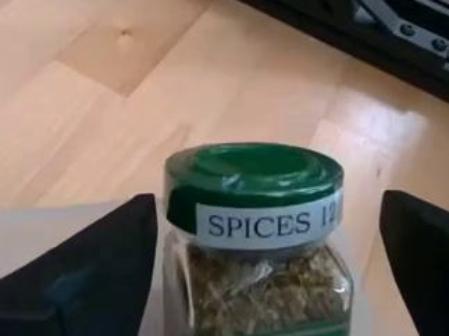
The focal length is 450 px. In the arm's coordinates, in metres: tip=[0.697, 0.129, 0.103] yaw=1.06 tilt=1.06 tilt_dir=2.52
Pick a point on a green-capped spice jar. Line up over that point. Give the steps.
Green-capped spice jar: at (256, 256)
Spot straight below the gripper: (262, 218)
Offset right in the image: about 0.000 m
Offset up in the image: about -0.007 m
Image right, in the arm's axes = (cos(yaw), sin(yaw)) = (cos(1.06), sin(1.06)) = (0.489, 0.872)
Image up, in the arm's axes = (-sin(yaw), cos(yaw)) = (-0.872, 0.489)
Move = offset right * image right + offset up * image up = 0.000 * (0.489, 0.872) + (-0.007) * (-0.872, 0.489) = (0.006, -0.003) m
Goal = tip + move = (0.697, 0.129) + (0.006, -0.003) = (0.703, 0.126) m
Length of the move = sqrt(0.006^2 + (-0.003)^2) = 0.007 m
Lined up already (within 0.02 m)? 0.007 < 0.02, so yes
